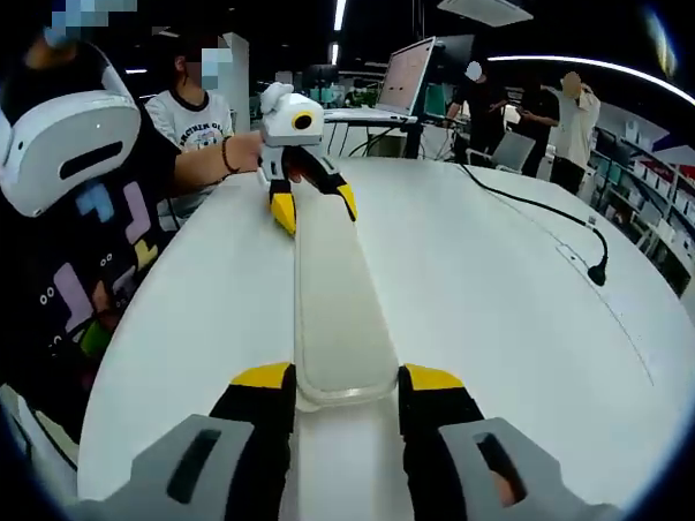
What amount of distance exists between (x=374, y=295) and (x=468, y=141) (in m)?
2.520

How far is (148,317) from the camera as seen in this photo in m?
0.165

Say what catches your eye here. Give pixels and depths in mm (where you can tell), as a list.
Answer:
- case (334, 293): 162 mm
- white headset (62, 142)
- cable (542, 204)
- open laptop (402, 73): 554 mm

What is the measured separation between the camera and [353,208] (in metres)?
0.295

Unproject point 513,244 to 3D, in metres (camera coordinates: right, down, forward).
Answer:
(0.231, -0.021, 0.282)

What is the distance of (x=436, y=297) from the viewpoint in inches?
8.00

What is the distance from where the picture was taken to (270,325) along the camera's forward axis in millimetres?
175

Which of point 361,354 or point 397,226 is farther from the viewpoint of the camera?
point 397,226

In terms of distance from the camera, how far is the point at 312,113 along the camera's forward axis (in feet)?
0.845

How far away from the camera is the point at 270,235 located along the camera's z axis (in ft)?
0.915

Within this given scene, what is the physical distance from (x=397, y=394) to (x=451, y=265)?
0.507ft

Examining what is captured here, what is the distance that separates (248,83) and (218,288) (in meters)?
5.776

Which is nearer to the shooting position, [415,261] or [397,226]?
[415,261]

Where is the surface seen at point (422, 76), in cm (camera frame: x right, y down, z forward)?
(18.5, -45.3, 45.2)

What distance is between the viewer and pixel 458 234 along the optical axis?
296 mm

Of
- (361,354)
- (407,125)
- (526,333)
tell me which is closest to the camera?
(361,354)

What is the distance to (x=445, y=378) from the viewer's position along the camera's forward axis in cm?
8.8

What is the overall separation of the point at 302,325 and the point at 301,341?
0.44 inches
